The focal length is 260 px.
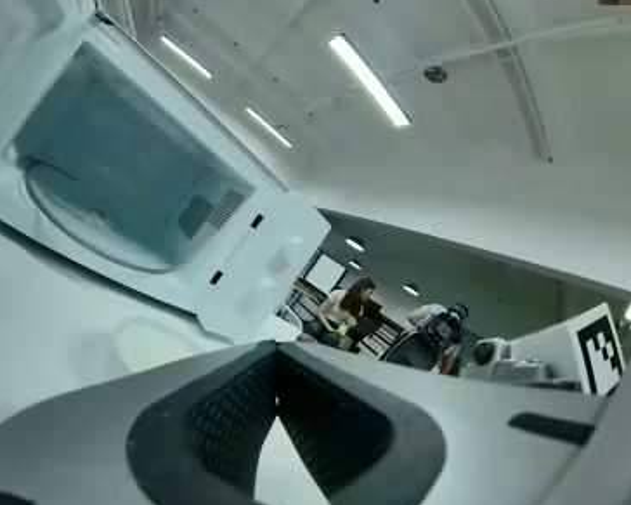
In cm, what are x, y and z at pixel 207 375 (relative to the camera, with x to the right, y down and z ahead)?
(-3.4, 4.2, 8.0)

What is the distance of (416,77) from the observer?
277.6 cm

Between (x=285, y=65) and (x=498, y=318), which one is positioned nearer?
(x=285, y=65)

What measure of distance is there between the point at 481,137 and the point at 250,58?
427.9 cm

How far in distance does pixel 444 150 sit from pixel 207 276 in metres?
4.040

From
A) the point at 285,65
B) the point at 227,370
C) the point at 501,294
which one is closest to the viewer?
the point at 227,370

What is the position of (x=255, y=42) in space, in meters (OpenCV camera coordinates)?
(-0.952, -3.690, 3.620)

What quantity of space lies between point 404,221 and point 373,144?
181.9cm

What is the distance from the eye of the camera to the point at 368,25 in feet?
8.133

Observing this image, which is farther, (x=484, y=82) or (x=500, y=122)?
(x=500, y=122)

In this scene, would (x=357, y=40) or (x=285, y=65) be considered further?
(x=285, y=65)

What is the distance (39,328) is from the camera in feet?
0.469

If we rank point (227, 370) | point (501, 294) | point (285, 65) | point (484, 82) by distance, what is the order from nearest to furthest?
point (227, 370) → point (484, 82) → point (285, 65) → point (501, 294)

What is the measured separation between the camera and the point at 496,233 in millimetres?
2769

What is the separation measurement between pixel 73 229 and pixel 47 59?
17.5cm

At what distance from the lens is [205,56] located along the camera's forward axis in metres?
4.348

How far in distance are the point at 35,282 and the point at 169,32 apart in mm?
6609

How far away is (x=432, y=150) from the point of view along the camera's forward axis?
364.7cm

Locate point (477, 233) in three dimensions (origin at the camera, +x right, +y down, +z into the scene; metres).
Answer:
(1.914, -0.176, 2.919)

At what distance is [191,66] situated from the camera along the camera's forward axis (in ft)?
14.474

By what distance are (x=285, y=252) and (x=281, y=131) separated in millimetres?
6037

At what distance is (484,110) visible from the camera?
262.5 centimetres

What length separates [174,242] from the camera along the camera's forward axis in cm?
42.3
